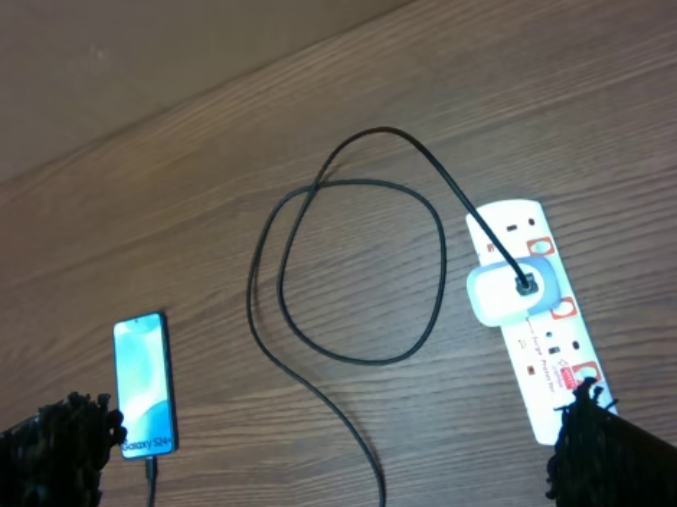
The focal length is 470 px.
**Is the gap between the fingertips and the white adapter @ <537, 319> smaller than 62 cm? Answer yes or no.**
yes

